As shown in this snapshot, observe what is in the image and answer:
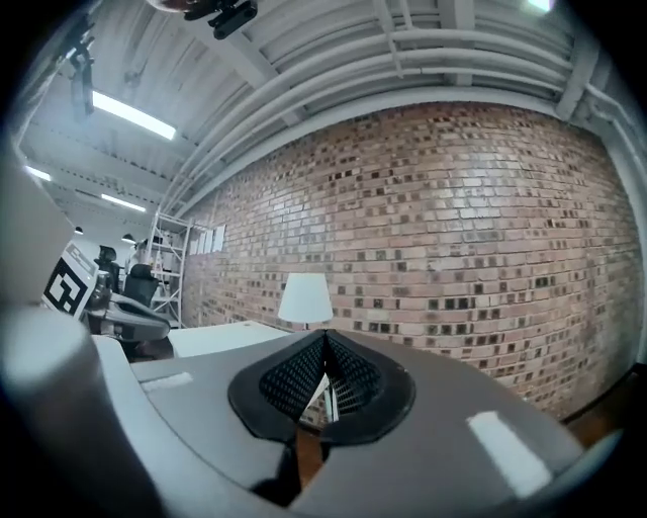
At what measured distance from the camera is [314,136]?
1151 mm

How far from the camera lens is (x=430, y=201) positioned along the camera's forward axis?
0.682 m

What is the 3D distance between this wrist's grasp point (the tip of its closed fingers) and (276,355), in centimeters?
4.5

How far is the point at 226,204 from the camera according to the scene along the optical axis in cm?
160.4

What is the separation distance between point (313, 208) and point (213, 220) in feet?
5.131

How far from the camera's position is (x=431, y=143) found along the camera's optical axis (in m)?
0.708

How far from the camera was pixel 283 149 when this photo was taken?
1313 mm

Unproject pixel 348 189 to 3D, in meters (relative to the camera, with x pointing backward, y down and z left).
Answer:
(-0.905, -0.415, -0.143)

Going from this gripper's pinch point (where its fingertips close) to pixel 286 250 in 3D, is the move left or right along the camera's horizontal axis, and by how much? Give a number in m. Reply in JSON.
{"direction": "left", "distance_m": 0.262}

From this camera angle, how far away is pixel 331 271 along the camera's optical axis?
0.866 meters

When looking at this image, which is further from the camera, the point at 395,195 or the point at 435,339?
the point at 395,195

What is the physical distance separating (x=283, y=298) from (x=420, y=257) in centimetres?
64.8

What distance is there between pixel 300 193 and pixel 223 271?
42.80 inches

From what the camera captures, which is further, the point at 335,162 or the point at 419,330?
the point at 335,162

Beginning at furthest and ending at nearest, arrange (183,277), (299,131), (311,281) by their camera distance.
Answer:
1. (183,277)
2. (299,131)
3. (311,281)

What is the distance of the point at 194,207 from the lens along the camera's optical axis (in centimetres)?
230.5

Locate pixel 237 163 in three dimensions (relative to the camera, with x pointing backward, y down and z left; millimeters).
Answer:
(-1739, -1273, 1213)

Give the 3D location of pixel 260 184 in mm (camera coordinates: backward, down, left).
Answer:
(-1346, -696, 634)

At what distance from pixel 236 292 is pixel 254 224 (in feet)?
2.083

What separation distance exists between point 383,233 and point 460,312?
54.1 cm

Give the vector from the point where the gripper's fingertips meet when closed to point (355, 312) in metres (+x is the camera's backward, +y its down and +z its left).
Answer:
(-0.658, 0.241, -0.164)

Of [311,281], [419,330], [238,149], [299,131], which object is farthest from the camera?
[238,149]

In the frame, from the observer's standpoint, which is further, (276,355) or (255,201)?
(255,201)

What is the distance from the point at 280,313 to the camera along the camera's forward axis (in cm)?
54.9

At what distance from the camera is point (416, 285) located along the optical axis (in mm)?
657

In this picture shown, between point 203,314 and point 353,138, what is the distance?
2363 millimetres

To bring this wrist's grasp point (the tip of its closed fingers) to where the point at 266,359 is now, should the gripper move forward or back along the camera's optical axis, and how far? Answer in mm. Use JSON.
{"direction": "back", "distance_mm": 46}
